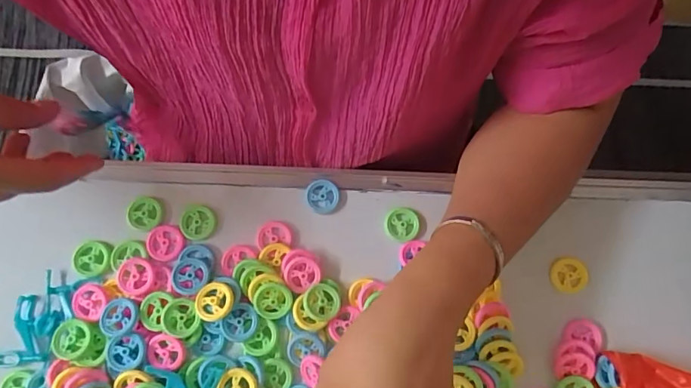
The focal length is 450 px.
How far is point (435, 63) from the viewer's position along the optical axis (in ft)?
1.00

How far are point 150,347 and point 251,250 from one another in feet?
0.34

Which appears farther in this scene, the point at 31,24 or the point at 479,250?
the point at 31,24

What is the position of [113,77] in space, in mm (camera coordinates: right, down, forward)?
(-381, -191, 745)

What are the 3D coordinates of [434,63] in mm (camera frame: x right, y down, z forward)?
(59, -87, 303)

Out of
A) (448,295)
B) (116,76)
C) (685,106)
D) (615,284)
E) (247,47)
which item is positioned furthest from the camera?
(685,106)

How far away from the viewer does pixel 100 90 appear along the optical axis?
73.0 centimetres

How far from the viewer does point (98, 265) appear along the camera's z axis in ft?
1.21

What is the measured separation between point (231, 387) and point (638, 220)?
371 millimetres

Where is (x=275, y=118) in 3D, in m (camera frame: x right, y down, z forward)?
(-0.057, -0.062, 0.373)

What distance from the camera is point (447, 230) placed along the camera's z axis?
0.30 metres

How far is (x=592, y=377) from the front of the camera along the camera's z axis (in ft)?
1.18

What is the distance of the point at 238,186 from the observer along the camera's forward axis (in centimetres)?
39.6

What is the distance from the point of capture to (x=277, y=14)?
0.994 feet

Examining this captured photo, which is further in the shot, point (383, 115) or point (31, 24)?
point (31, 24)

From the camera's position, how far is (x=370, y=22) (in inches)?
11.60

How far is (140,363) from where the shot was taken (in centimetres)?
34.4

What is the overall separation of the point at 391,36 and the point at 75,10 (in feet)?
0.77

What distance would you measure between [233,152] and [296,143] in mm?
66

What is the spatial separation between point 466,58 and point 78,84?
647 mm

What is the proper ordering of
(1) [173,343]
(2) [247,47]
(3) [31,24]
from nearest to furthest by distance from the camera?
1. (2) [247,47]
2. (1) [173,343]
3. (3) [31,24]

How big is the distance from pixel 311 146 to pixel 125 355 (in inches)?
8.59

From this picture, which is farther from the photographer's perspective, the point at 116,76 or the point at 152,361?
the point at 116,76
